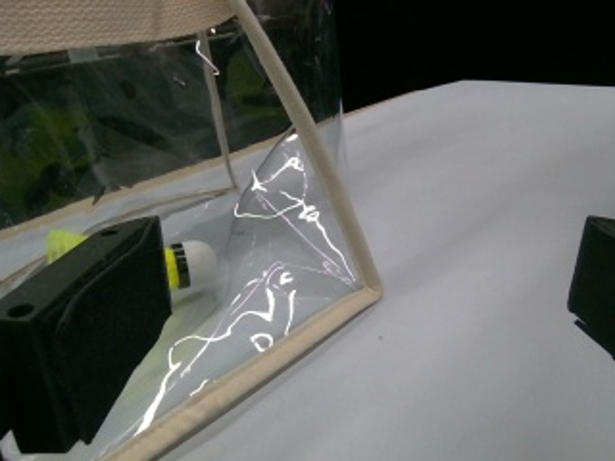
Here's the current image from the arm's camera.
- I want to know how far the point at column 264, row 346 is from the camera. Answer in m. Return JSON.
- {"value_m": 0.210}
- Determine whether the point at column 352, row 287 is positioned at a distance of less than 0.2 metres from the camera. Return JSON.
- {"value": false}
- What's the camera depth reading for the point at column 589, row 362? Answer in m. Return JSON.
- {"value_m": 0.169}
- How far away from the viewer does the point at column 77, row 81 sit? Answer in m. Return JSON.
- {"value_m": 0.343}
- What depth does the camera see the point at column 587, row 354 at? Answer in m. Return JSON.
- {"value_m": 0.172}
- Along the viewing direction, how far away is the point at column 93, row 200? Answer in m. Return JSON.
- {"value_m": 0.380}
